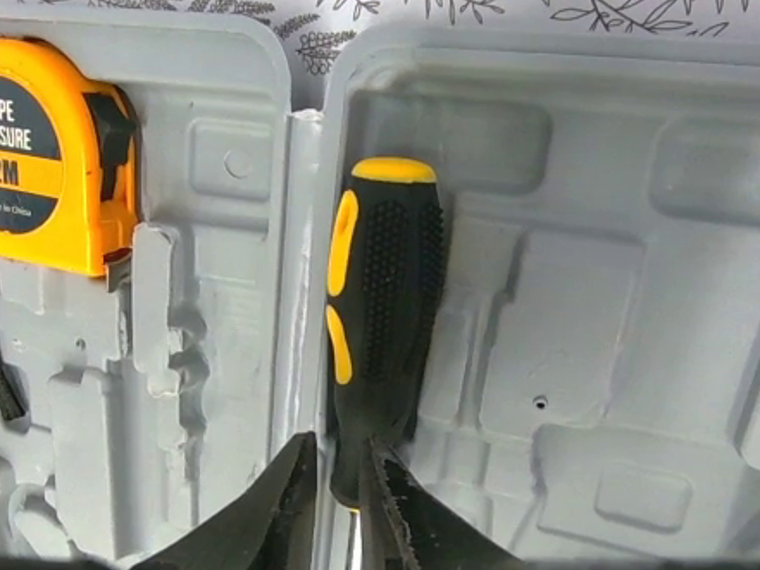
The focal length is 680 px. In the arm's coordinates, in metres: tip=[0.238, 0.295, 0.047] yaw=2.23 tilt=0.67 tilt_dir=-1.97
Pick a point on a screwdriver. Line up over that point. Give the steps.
Screwdriver: at (386, 269)
Where the gripper would land: (353, 431)
Gap right in the picture ≈ 0.008 m
Gap up in the picture ≈ 0.039 m
Picture right, in the arm's axes = (cos(yaw), sin(yaw)) = (cos(2.23), sin(2.23)) = (-0.612, 0.790)
Picture up, in the arm's axes = (-sin(yaw), cos(yaw)) = (-0.790, -0.612)
Move = gap right × picture right + gap up × picture up = 0.008 × (-0.612, 0.790) + 0.039 × (-0.790, -0.612) = (-0.036, -0.018) m
Target = tip + move = (0.238, 0.295) + (-0.036, -0.018) = (0.202, 0.277) m
Length of the move = √((-0.036)² + (-0.018)²) = 0.040 m
Lined up to begin with (within 0.02 m)? 0.040 ≥ 0.02, so no
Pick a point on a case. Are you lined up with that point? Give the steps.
Case: at (657, 369)
Where the gripper would land: (353, 431)
Gap right in the picture ≈ 0.064 m
Gap up in the picture ≈ 0.016 m
Picture right, in the arm's axes = (cos(yaw), sin(yaw)) = (cos(2.23), sin(2.23)) = (-0.612, 0.790)
Picture up, in the arm's axes = (-sin(yaw), cos(yaw)) = (-0.790, -0.612)
Move = gap right × picture right + gap up × picture up = 0.064 × (-0.612, 0.790) + 0.016 × (-0.790, -0.612) = (-0.052, 0.041) m
Target = tip + move = (0.238, 0.295) + (-0.052, 0.041) = (0.186, 0.336) m
Length of the move = √((-0.052)² + 0.041²) = 0.066 m
Lined up (within 0.02 m)? 0.066 ≥ 0.02, so no
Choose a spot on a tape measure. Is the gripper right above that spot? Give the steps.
Tape measure: at (30, 142)
Where the gripper would land: (353, 431)
Gap right in the picture ≈ -0.089 m
Gap up in the picture ≈ 0.066 m
Picture right, in the arm's axes = (cos(yaw), sin(yaw)) = (cos(2.23), sin(2.23)) = (-0.612, 0.790)
Picture up, in the arm's axes = (-sin(yaw), cos(yaw)) = (-0.790, -0.612)
Move = gap right × picture right + gap up × picture up = -0.089 × (-0.612, 0.790) + 0.066 × (-0.790, -0.612) = (0.002, -0.111) m
Target = tip + move = (0.238, 0.295) + (0.002, -0.111) = (0.240, 0.184) m
Length of the move = √(0.002² + (-0.111)²) = 0.111 m
Lined up (within 0.02 m)? 0.111 ≥ 0.02, so no
